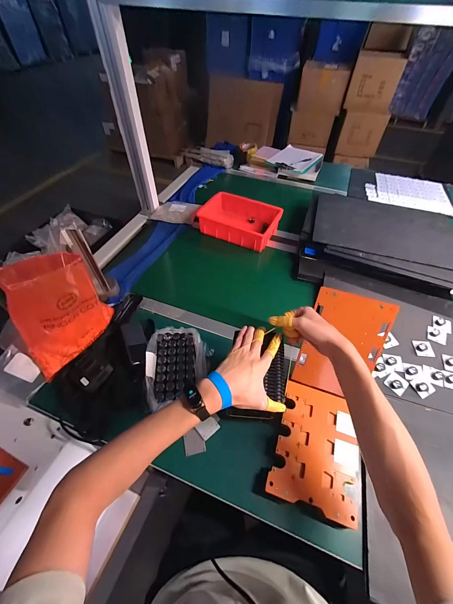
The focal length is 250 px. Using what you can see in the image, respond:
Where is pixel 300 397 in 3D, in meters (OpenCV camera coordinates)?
(0.175, 0.223, 0.589)

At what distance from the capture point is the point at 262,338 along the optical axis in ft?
1.597

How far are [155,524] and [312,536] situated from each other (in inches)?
27.62

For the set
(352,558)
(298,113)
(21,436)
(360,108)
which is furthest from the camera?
(298,113)

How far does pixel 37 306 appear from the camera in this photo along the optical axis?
1.739 feet

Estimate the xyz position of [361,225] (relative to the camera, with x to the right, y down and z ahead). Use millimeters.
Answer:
(470, -266, 874)

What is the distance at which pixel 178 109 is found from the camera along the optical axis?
2.253m

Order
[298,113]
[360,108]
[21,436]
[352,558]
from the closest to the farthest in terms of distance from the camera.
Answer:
1. [352,558]
2. [21,436]
3. [360,108]
4. [298,113]

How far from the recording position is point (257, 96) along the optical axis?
2.217 m

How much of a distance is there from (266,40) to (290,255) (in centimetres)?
214.8

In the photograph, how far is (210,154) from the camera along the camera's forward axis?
4.314ft

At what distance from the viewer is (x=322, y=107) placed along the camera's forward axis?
2.046m

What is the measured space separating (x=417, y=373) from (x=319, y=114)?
89.94 inches

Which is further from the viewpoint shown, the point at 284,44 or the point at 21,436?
the point at 284,44

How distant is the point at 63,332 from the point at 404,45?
279.8 cm

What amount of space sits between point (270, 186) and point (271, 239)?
0.469 meters

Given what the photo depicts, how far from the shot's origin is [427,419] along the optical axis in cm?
56.2

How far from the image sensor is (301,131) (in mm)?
2237

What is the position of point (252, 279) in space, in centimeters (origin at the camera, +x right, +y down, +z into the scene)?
(11.3, -10.0, 110.2)

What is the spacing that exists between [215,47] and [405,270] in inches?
98.61

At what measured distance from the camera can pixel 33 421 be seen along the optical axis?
583 millimetres

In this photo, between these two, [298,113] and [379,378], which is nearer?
[379,378]

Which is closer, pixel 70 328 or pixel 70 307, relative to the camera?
pixel 70 307
